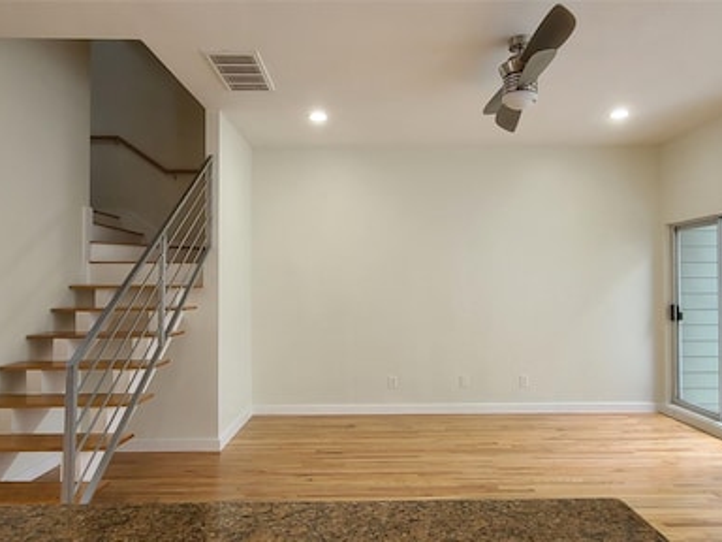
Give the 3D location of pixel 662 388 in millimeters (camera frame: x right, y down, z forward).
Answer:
(3015, 1172, 5191)

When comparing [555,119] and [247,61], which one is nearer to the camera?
[247,61]

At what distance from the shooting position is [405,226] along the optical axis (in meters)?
5.33

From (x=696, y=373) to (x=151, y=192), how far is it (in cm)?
567

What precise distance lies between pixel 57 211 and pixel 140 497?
208 cm

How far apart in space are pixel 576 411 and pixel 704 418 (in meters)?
1.09

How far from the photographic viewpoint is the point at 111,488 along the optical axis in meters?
3.37

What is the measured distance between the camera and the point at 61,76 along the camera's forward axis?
155 inches

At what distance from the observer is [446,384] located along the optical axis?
5271mm

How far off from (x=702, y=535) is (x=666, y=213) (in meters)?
3.43

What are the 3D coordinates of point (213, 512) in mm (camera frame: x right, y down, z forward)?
(-253, 416, 913)

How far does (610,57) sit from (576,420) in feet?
10.6

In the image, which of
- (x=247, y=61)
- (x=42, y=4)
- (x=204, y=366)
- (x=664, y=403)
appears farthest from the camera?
(x=664, y=403)

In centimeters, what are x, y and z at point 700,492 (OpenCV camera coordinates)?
(209, 136, 320)

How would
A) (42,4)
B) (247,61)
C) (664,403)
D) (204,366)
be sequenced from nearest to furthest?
(42,4) < (247,61) < (204,366) < (664,403)

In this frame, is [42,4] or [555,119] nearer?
[42,4]

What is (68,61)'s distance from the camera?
4021 mm

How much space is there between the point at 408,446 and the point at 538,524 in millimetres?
3441

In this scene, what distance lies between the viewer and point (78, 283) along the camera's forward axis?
408 centimetres

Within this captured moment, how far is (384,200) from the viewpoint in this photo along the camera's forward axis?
17.5 ft

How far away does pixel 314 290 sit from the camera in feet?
17.4

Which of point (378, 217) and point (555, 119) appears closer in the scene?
point (555, 119)

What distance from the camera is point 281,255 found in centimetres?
531
